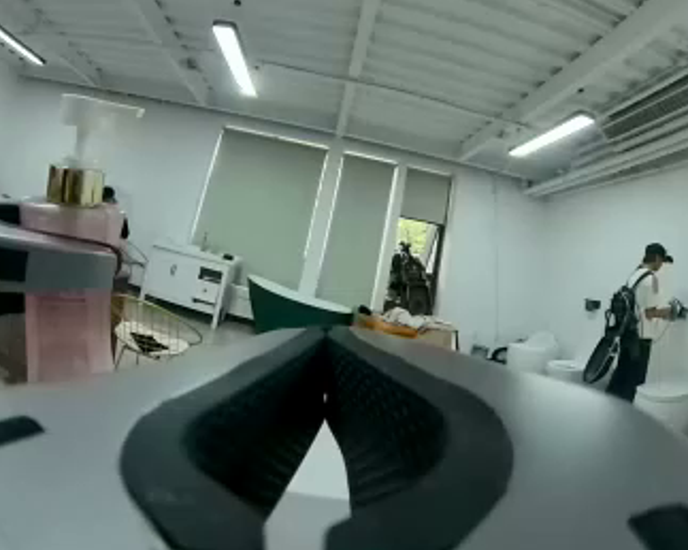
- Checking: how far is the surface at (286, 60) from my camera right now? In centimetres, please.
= 256.3
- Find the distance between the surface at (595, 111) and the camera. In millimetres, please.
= 2334
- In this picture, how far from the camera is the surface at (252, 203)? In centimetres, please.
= 410.2
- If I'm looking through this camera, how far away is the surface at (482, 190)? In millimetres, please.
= 4193
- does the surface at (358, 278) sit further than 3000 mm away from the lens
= yes
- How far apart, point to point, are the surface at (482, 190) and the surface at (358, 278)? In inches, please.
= 82.4
